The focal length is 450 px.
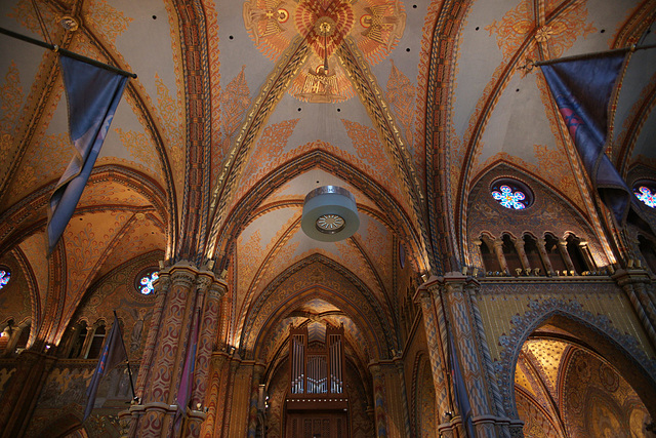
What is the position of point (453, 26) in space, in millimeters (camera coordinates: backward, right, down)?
(-9531, 2668, -4095)

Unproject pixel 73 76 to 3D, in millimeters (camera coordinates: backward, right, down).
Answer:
(-4992, -2835, -1586)

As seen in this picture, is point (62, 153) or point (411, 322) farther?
point (411, 322)

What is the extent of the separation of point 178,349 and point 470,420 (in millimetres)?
5226

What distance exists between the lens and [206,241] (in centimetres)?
959

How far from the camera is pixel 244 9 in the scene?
9.39 metres

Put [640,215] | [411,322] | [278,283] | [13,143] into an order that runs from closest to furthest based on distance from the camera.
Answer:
1. [640,215]
2. [13,143]
3. [411,322]
4. [278,283]

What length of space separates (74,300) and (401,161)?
10.7 metres

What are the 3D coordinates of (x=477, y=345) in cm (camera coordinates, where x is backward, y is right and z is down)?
(-859, 286, 242)

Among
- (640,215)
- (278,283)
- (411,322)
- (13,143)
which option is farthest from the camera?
(278,283)

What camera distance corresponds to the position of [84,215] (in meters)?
13.1

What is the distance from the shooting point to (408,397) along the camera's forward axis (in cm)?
1263

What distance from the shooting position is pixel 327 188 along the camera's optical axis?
7.84 meters

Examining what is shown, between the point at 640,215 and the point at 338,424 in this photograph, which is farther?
the point at 338,424

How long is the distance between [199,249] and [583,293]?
8.27 meters

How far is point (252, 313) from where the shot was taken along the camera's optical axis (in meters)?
14.5

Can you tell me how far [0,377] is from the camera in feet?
39.9

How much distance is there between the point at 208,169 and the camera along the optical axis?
399 inches

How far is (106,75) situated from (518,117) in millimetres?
9737

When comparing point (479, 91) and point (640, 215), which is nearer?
point (640, 215)

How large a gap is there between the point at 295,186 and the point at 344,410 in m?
7.26

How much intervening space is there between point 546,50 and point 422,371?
837 centimetres

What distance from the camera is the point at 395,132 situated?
10.7 m
